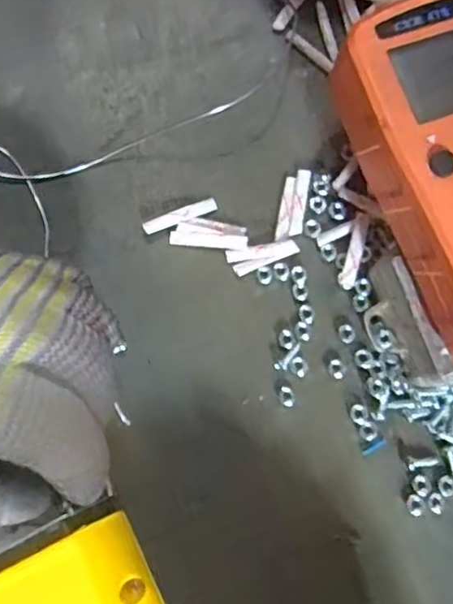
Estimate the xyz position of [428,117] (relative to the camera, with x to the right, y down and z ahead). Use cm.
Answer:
(6.4, -5.9, 20.3)

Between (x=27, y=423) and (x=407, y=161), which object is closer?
(x=27, y=423)

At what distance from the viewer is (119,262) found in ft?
0.814

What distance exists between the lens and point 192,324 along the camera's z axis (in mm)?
250

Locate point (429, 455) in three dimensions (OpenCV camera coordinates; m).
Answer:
(0.077, 0.058, 0.251)

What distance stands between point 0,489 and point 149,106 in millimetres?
162

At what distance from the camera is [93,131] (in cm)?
25.4

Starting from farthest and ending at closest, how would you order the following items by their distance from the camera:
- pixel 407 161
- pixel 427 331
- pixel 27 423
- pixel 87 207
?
pixel 87 207
pixel 427 331
pixel 407 161
pixel 27 423

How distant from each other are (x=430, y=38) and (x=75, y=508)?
0.623 ft

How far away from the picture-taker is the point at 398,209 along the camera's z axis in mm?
212

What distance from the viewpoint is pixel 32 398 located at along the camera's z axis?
164 mm

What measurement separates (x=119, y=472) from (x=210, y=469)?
0.116 ft

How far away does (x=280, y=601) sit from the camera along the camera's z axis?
0.241 metres

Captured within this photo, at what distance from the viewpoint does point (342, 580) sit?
24.4 centimetres

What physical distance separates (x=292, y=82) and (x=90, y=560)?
202 mm

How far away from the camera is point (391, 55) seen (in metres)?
0.205

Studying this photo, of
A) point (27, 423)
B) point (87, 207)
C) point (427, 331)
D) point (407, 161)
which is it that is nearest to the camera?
point (27, 423)

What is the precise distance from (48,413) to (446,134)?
0.148 meters

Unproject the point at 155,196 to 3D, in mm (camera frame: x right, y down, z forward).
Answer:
(-30, -45, 256)

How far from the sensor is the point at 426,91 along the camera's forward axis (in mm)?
204

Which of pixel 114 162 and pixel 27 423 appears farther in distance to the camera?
pixel 114 162

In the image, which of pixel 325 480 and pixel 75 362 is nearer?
pixel 75 362
